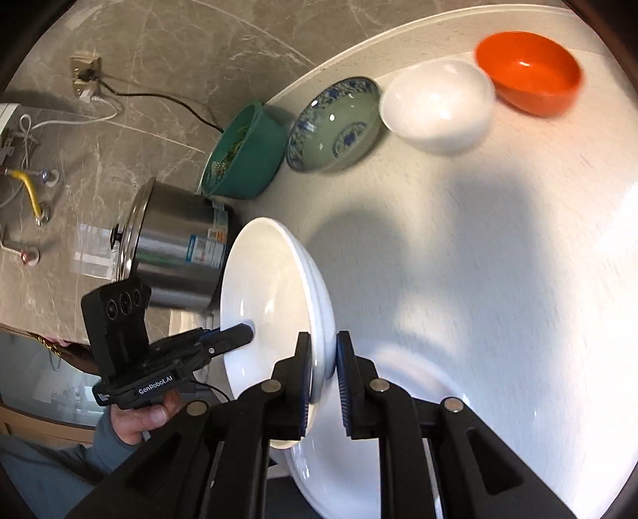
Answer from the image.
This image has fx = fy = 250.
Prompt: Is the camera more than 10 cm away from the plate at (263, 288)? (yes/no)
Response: yes

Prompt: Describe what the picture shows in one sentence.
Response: Black gripper jaws are at a white dish above a pale surface with several bowls along its edge, while a hand holds another black device beside a metal pot.

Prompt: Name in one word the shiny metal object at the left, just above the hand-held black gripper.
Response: Pot

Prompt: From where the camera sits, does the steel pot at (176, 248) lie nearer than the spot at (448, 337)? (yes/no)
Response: no

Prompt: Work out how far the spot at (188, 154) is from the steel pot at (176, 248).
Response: 41.8 cm

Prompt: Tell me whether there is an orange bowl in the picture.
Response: Yes, there is.

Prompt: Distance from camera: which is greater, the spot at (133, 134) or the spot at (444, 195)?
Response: the spot at (133, 134)

